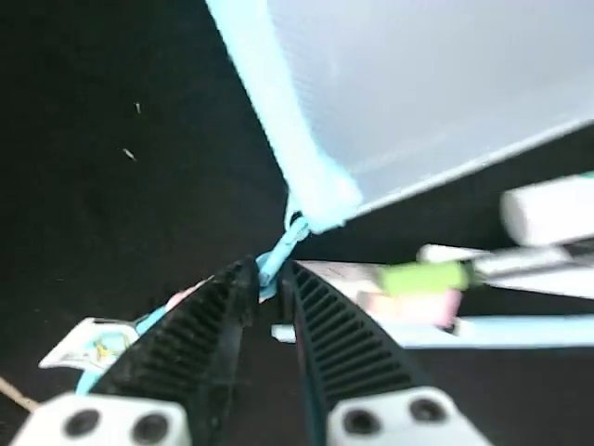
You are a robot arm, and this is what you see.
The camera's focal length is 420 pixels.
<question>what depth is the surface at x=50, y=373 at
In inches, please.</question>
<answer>Its depth is about 7.4 inches.</answer>
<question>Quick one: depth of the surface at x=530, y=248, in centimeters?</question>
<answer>Close to 14.8 centimeters.</answer>
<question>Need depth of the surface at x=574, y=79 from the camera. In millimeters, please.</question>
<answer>Its depth is about 135 millimeters.</answer>
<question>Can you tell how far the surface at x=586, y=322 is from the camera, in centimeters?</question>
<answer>It's 16.8 centimeters away.</answer>
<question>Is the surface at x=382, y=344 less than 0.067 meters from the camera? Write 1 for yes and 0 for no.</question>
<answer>0</answer>
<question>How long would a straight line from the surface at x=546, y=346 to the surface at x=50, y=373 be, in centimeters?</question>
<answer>The distance is about 21.6 centimeters.</answer>
